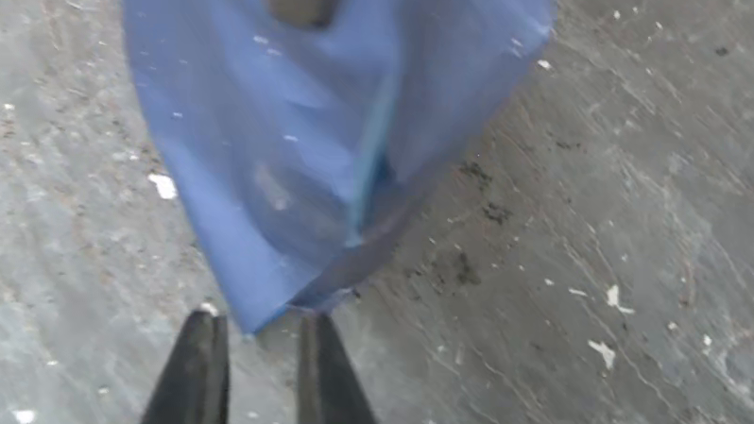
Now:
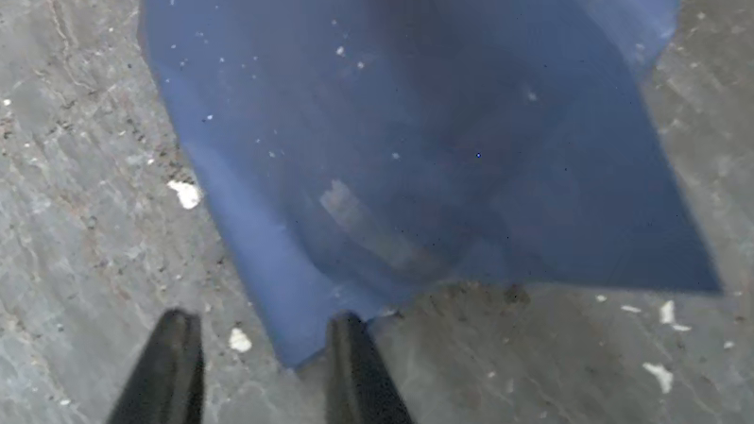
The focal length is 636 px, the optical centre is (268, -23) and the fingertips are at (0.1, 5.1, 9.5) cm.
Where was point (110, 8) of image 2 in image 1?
[101, 24]
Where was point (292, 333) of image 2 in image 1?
[251, 304]
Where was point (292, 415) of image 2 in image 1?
[255, 379]
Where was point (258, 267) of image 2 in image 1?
[221, 247]
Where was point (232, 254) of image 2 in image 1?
[201, 237]
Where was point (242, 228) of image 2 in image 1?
[206, 213]
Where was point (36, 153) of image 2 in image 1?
[33, 150]
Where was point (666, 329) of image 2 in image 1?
[611, 310]
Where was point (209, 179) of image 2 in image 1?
[177, 170]
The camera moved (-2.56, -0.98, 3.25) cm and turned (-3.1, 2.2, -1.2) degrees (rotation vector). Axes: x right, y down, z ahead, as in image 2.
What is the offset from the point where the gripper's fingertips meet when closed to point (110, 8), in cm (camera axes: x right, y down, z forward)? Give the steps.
In image 1: (101, 24)
Lens distortion: small
Corrected for the turn = (101, 24) rotated by (3.1, -2.2, 1.2) degrees = (74, -14)
Shift in x = 74 - 110 = -36 px
Pixels from centre = 74 - 268 = -194 px
Depth = (focal length * move right - pixels from centre * move ahead) / shift = (636 * (-2.56) - (-194) * 3.25) / (-36) = (-1628.16 - (-630.5)) / (-36) = -997.66 / (-36) = 27.7 cm
Right of the camera ≈ -6.9 cm
Down from the camera ≈ 1.2 cm
Offset = (right, down, depth) - fingertips = (-6.9, 1.2, 27.7) - (0.1, 5.1, 9.5) = (-7.0, -3.9, 18.2) cm
Between the fingers? no
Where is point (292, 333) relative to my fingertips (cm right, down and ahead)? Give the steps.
In image 1: (251, 304)
Lens distortion: small
Corrected for the turn = (251, 304) rotated by (3.1, -2.2, 1.2) degrees = (221, 262)
Shift in x = 221 - 292 = -71 px
Pixels from centre = 221 - 268 = -47 px
Depth = (focal length * move right - pixels from centre * move ahead) / shift = (636 * (-2.56) - (-47) * 3.25) / (-71) = (-1628.16 - (-152.75)) / (-71) = -1475.41 / (-71) = 20.8 cm
Right of the camera ≈ 0.8 cm
Down from the camera ≈ 10.9 cm
Offset = (right, down, depth) - fingertips = (0.8, 10.9, 20.8) - (0.1, 5.1, 9.5) = (0.7, 5.8, 11.3) cm
Between the fingers? no
